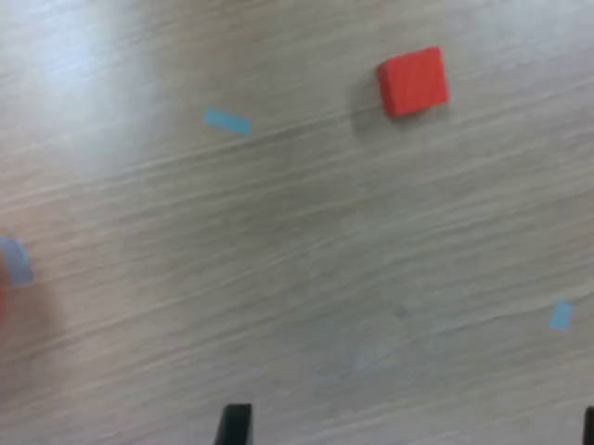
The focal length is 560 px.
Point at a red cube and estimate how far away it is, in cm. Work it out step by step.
Location: (413, 85)
Edge pixels: (381, 90), (444, 74)
Span in the image = √((444 − 381)² + (90 − 74)²) = 65 px
Actual span ≈ 3.0 cm
Distance from the camera = focal length × actual span / span in the image = 560 × 3.0 / 65 = 25.8 cm
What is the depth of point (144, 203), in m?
0.290
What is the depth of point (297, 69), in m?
0.283
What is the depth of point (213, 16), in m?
0.276
